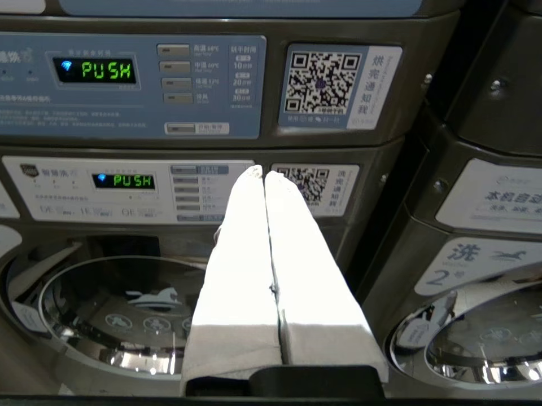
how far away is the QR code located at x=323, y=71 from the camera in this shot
33.1 cm

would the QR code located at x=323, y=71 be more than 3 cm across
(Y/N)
Y

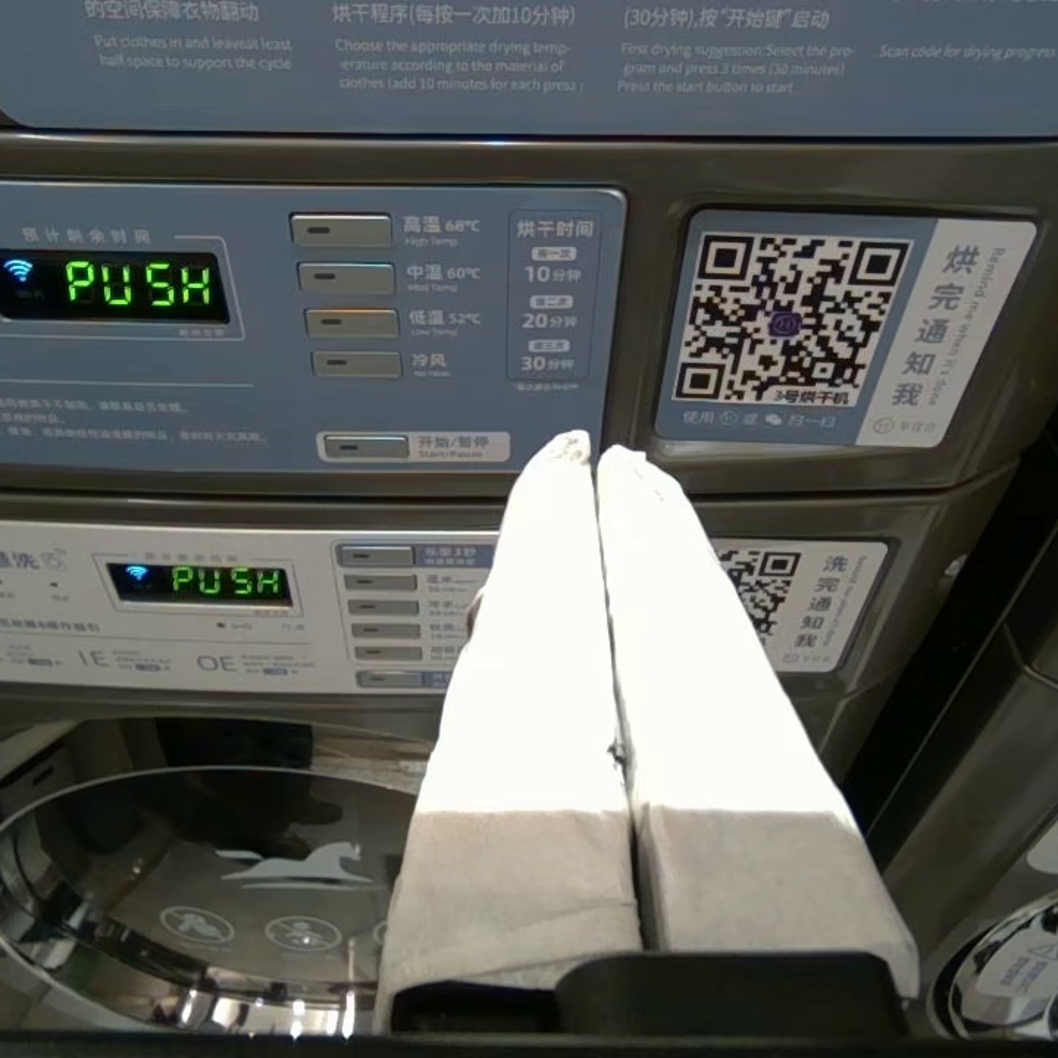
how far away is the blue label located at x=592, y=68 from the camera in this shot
23.2 cm

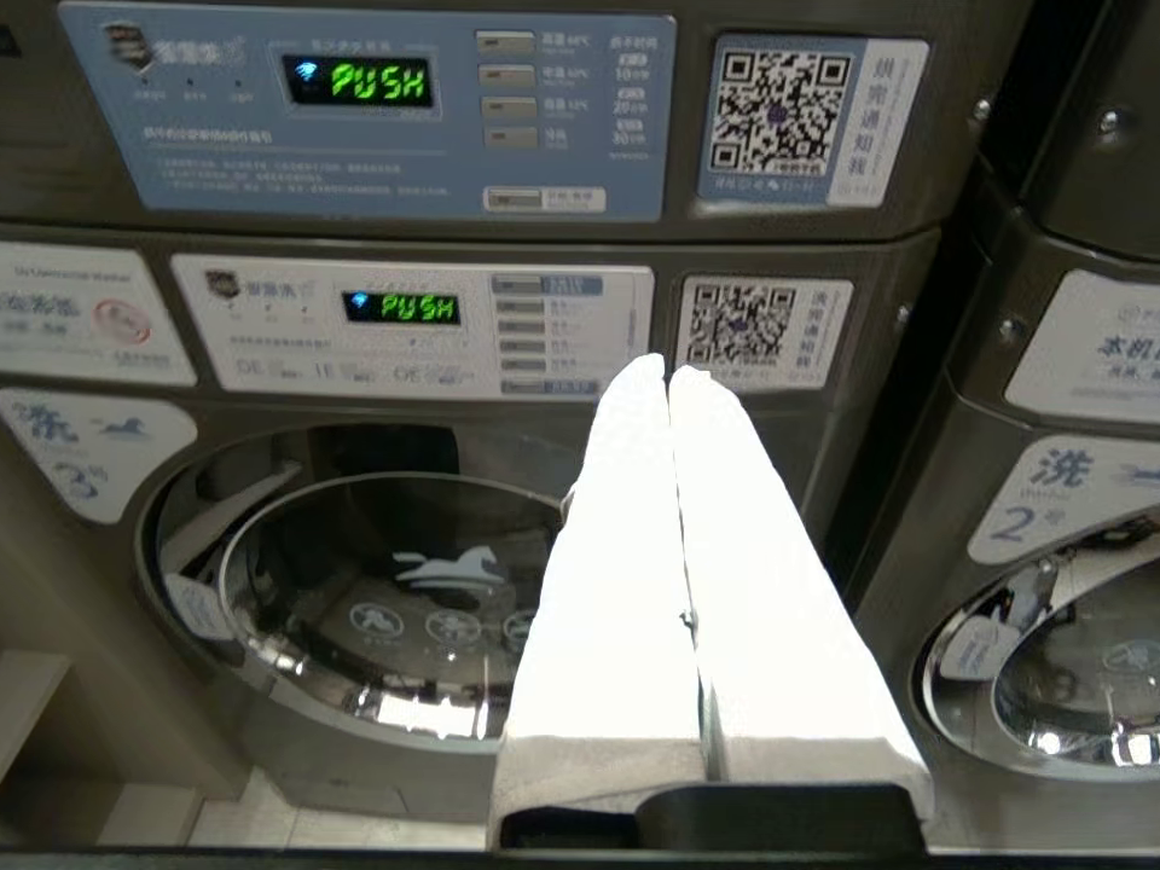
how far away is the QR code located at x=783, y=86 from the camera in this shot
37.9 cm

